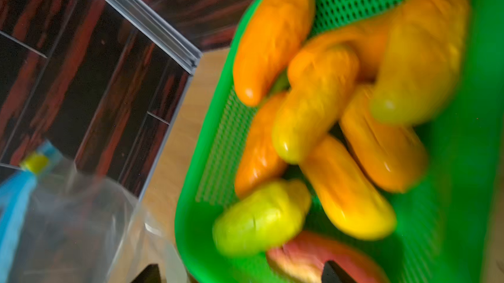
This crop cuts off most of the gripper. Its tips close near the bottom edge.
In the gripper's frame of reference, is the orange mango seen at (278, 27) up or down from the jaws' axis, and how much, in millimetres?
Up: 115 mm
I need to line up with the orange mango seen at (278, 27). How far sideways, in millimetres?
Right: 47 mm
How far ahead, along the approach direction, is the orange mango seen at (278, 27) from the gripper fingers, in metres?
0.208 m
